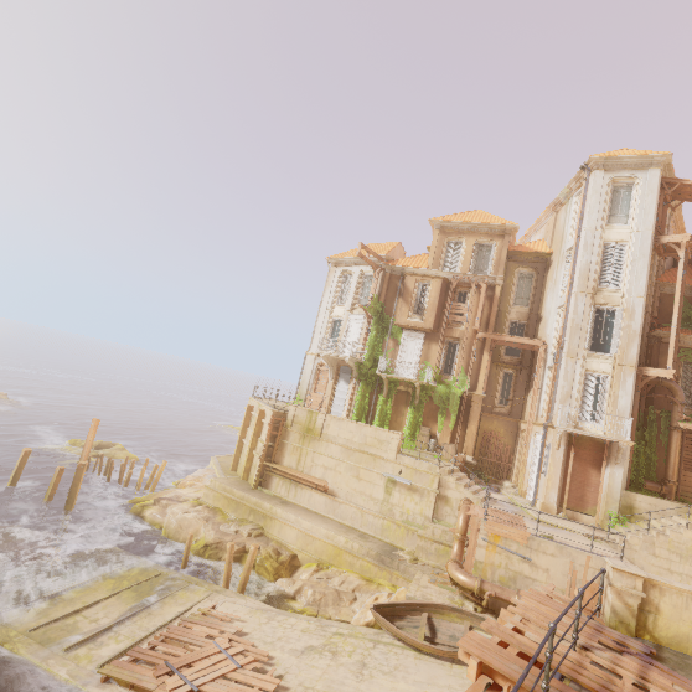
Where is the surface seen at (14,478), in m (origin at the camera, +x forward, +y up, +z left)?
(25.65, -8.16, 20.51)

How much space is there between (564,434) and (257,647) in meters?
17.3

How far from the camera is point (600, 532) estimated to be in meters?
18.6

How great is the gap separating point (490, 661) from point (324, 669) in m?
10.1

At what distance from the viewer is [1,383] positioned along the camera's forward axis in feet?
221

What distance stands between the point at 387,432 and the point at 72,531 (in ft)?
61.8

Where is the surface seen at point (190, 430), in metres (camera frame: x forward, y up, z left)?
(62.78, -13.09, 23.96)

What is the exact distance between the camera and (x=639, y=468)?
20.8 metres

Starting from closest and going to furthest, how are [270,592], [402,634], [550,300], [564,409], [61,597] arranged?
1. [402,634]
2. [61,597]
3. [270,592]
4. [564,409]
5. [550,300]

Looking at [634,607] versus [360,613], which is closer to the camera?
[634,607]

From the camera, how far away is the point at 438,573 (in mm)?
18526

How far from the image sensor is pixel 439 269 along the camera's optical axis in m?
29.4

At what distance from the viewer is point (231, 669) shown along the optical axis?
12742 mm

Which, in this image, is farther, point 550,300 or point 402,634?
point 550,300

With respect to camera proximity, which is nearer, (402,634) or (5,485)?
(402,634)

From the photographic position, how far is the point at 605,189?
22.7 meters

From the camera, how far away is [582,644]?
6.71m

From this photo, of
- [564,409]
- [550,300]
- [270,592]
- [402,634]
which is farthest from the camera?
[550,300]

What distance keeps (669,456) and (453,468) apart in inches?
453

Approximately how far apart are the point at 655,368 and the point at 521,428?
8702mm

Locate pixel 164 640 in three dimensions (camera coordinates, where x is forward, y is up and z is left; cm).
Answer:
(1445, -1034, 635)

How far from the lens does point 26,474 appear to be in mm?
30635

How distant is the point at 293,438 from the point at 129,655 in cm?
1372
